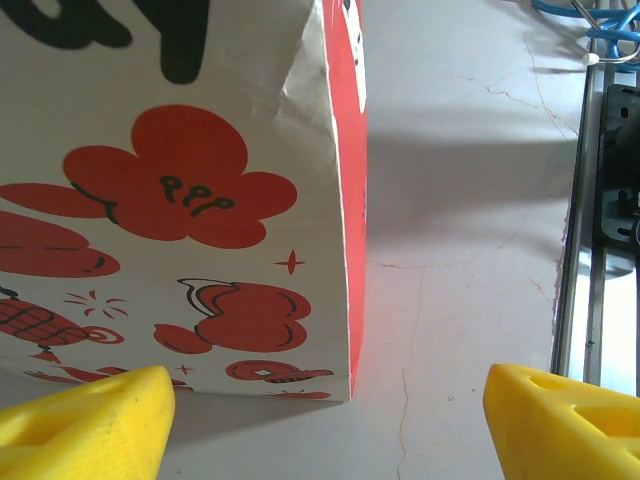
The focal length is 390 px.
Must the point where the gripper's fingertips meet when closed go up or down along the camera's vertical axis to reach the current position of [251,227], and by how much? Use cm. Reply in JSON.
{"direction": "up", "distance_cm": 3.8}

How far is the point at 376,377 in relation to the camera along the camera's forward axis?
254 mm

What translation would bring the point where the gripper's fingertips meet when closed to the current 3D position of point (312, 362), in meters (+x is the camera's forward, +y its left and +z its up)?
(0.080, 0.005, -0.019)

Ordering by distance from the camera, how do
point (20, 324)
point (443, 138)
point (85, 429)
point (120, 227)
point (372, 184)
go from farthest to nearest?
point (443, 138), point (372, 184), point (20, 324), point (120, 227), point (85, 429)

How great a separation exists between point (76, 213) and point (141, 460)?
0.055 meters

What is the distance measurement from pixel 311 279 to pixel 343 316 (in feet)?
0.089

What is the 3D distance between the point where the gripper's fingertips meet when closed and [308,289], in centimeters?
3.0

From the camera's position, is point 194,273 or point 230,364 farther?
point 230,364

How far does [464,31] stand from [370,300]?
376mm

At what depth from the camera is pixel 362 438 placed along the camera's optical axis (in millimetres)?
235

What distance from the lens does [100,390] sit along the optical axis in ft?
0.257

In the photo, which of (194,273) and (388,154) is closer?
(194,273)

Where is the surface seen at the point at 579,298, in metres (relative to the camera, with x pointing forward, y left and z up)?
(0.278, -0.184, -0.042)

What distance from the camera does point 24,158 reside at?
73mm

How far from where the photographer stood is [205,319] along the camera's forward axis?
0.137 m

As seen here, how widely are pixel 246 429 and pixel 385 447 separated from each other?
3.33 inches

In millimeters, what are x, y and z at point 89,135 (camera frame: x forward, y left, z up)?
(67, 40, 18)

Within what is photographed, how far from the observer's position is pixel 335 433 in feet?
0.777

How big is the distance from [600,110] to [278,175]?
0.435 metres

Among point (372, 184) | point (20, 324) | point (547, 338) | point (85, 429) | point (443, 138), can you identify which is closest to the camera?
point (85, 429)

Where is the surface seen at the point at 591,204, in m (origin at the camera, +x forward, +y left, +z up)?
(0.322, -0.224, 0.029)

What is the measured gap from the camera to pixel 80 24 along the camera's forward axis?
0.171 ft

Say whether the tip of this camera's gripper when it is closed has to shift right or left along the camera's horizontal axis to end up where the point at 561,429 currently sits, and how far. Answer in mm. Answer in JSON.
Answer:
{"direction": "right", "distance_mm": 39}

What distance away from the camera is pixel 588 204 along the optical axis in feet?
1.056

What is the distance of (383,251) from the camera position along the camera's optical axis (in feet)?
1.006

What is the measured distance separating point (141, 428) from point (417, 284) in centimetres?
23.5

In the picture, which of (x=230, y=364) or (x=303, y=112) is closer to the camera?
(x=303, y=112)
